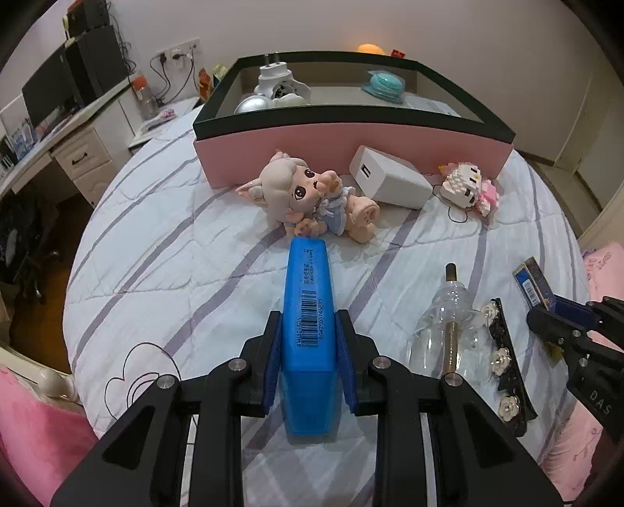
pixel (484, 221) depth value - 15.4 centimetres
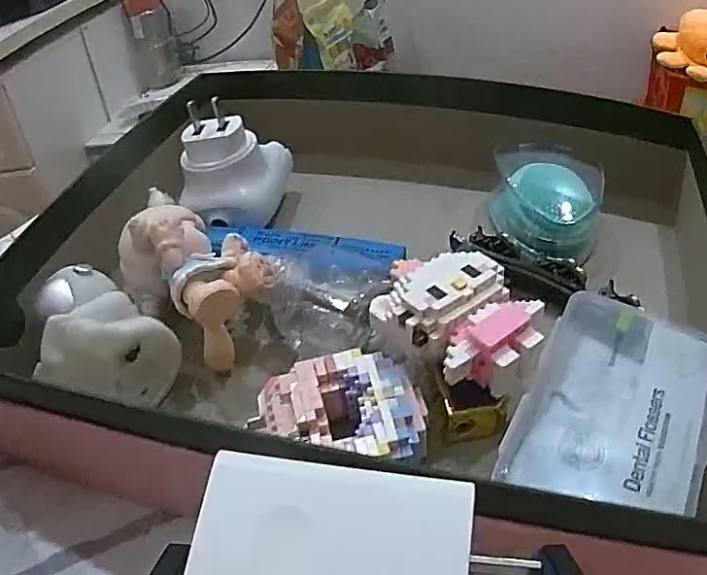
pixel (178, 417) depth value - 14.8 centimetres
